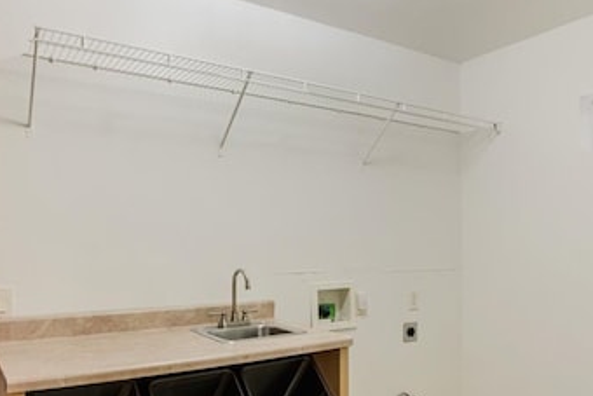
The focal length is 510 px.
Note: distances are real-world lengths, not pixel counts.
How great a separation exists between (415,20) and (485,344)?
2.00 m

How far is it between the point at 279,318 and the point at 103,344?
951 millimetres

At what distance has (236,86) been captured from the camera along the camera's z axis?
101 inches

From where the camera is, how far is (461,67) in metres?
3.52

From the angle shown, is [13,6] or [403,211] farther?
[403,211]

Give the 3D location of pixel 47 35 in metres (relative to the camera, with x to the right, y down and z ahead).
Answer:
(-0.99, -0.64, 2.13)

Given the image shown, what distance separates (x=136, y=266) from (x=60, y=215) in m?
0.38

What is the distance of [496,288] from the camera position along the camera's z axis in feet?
10.4

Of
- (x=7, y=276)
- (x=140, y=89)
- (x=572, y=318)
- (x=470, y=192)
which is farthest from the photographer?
(x=470, y=192)

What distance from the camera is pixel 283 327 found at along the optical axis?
2349 mm

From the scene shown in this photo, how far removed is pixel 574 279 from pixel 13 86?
2862 millimetres

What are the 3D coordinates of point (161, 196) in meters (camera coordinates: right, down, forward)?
(-0.61, 0.00, 2.35)

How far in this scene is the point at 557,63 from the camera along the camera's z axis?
2.96 metres

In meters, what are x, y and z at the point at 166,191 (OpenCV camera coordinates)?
(-0.59, -0.02, 2.37)

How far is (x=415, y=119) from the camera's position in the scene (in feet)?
10.7

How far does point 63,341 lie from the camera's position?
197 cm

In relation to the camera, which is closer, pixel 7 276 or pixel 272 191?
pixel 7 276

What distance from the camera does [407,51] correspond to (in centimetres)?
326

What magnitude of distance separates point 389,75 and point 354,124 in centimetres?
42

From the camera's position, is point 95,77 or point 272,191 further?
point 272,191

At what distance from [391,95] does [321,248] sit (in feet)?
3.47

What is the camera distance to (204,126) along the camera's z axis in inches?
98.3

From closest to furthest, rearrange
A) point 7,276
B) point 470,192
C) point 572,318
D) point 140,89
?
point 7,276 → point 140,89 → point 572,318 → point 470,192
